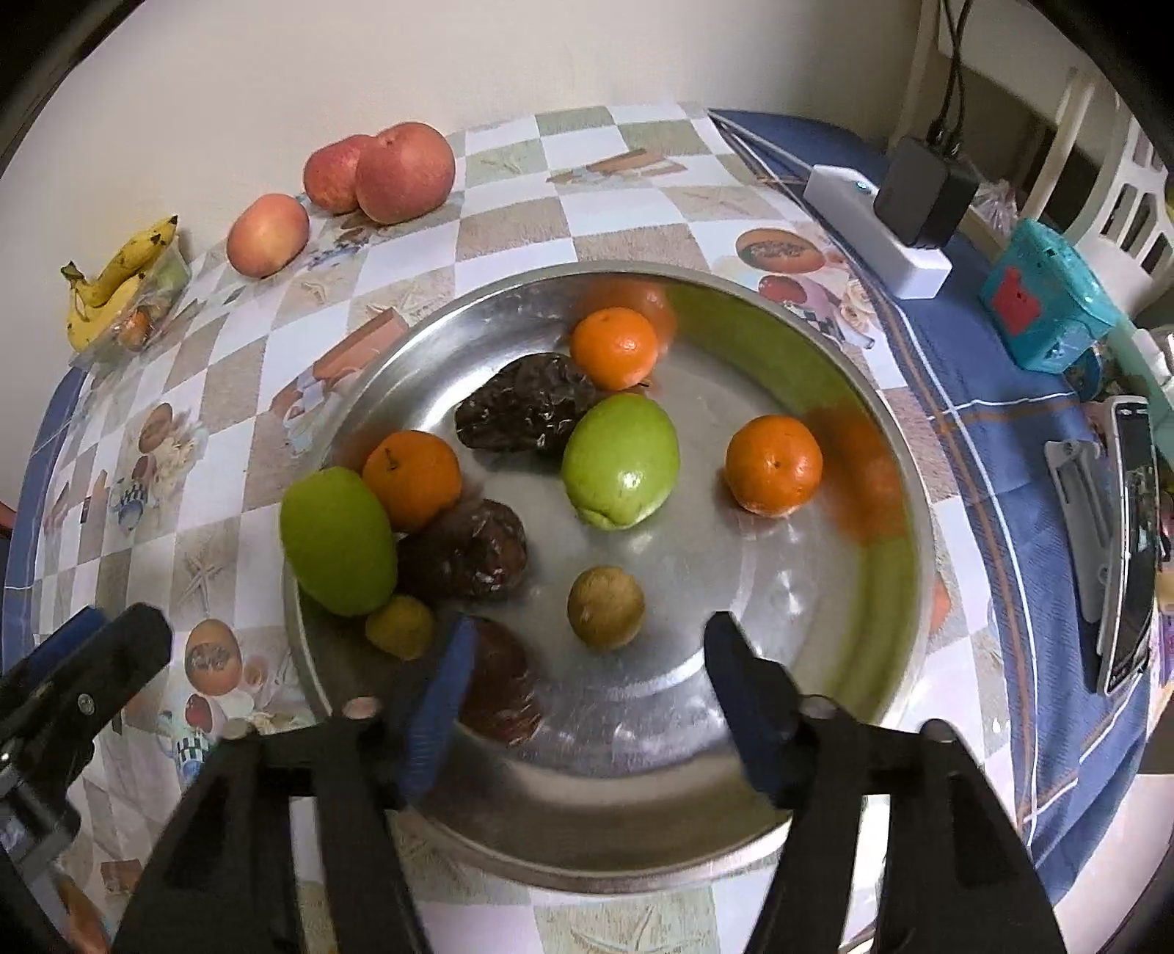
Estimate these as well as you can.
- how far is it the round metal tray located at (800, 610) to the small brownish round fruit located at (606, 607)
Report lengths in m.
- Best guess: 0.076 m.
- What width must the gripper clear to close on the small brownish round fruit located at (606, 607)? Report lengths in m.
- About 0.025 m.
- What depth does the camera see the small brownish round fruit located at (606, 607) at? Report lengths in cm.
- Around 13.6 cm.
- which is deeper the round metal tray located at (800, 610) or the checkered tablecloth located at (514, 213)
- The checkered tablecloth is further away.
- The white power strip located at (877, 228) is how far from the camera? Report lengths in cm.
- The depth is 19.4 cm.
